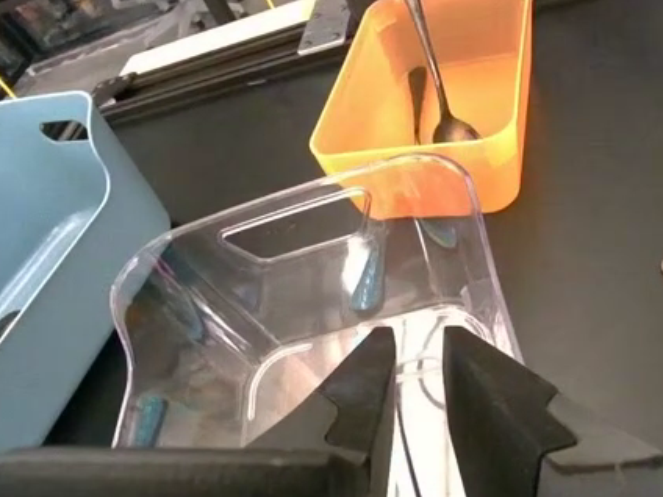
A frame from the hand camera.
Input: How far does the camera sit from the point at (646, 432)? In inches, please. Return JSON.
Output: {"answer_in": 8.5}
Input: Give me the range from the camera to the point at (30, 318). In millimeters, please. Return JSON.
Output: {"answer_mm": 319}
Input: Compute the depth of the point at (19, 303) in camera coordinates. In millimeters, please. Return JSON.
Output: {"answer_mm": 471}
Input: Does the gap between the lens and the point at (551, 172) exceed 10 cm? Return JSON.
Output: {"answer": true}
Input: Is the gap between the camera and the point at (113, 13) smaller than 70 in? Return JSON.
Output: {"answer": false}
